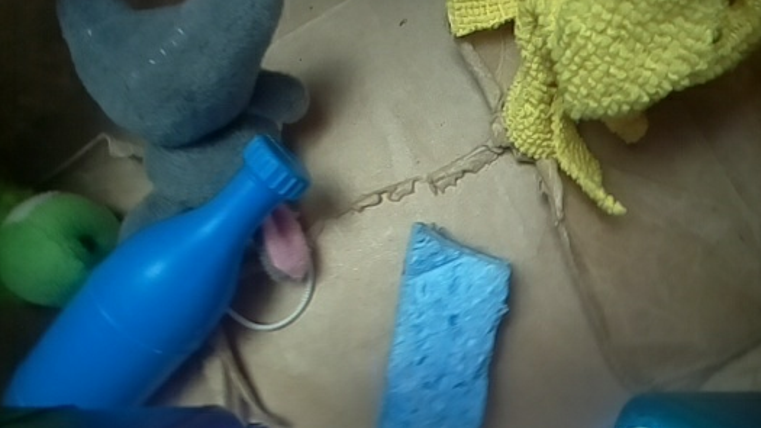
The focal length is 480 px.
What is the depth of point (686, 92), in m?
0.135
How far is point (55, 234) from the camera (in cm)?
12.0
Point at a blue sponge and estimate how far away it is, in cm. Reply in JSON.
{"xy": [455, 287], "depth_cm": 12.1}
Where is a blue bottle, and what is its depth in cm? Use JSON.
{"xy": [152, 302], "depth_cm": 11.6}
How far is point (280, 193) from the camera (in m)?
0.116
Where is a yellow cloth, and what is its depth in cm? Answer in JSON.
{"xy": [632, 16], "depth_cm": 7.6}
